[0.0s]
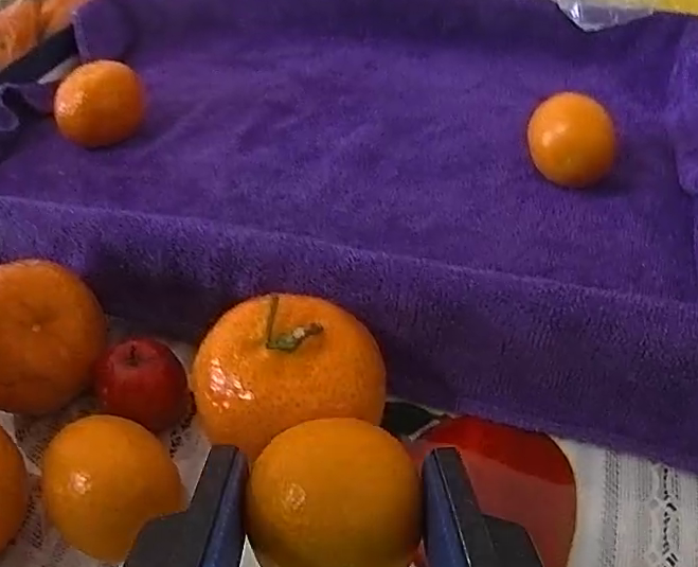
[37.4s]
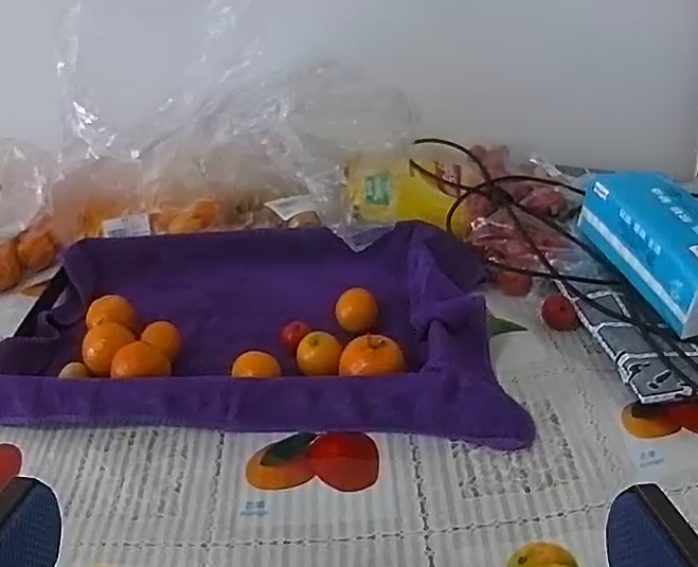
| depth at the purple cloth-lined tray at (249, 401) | 409 mm |
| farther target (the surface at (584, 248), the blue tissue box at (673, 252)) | The surface at (584, 248) |
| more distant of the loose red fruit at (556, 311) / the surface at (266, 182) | The surface at (266, 182) |
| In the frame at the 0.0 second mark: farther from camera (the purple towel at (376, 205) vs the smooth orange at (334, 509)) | The purple towel |
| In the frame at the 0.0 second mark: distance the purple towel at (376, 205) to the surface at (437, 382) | 84 mm |
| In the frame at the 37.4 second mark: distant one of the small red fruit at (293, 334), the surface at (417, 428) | The small red fruit at (293, 334) |
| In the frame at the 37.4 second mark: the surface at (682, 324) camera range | 436 mm |
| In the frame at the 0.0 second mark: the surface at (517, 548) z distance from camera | 86 mm |
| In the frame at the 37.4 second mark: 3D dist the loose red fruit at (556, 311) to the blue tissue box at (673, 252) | 102 mm |
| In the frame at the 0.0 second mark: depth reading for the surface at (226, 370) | 135 mm |
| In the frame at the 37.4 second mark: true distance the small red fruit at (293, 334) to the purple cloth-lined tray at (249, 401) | 78 mm |
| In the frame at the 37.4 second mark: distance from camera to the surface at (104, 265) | 585 mm |
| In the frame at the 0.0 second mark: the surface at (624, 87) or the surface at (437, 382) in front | The surface at (437, 382) |
